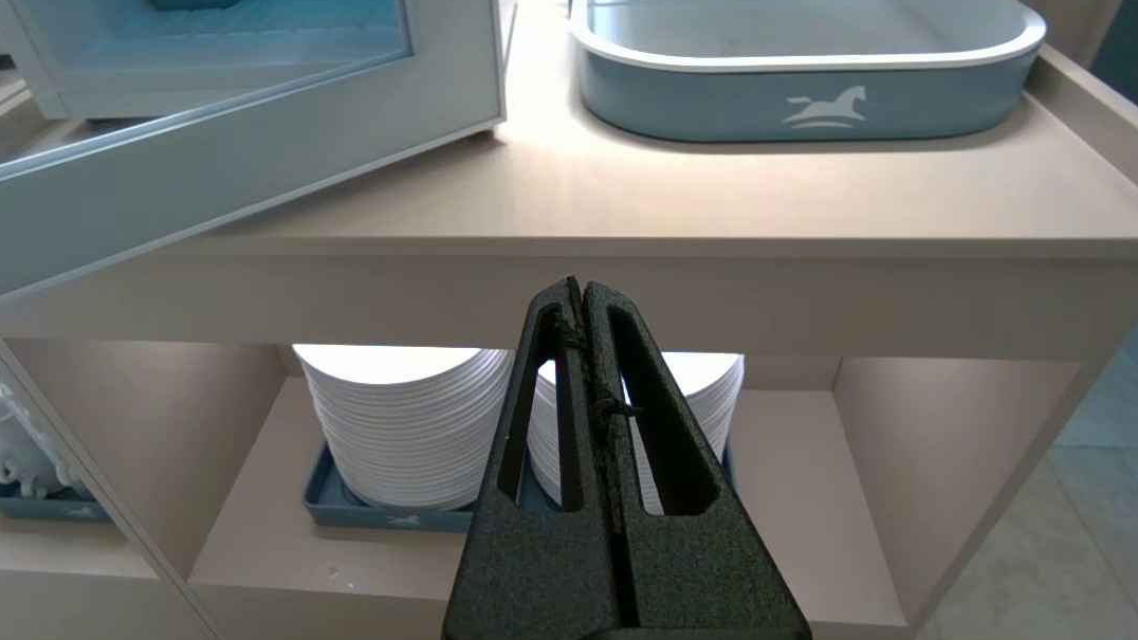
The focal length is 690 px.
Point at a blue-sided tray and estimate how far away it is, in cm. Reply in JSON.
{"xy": [795, 75], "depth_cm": 46.1}
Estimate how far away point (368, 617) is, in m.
0.822
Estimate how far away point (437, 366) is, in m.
0.697
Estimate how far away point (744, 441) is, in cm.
91.6
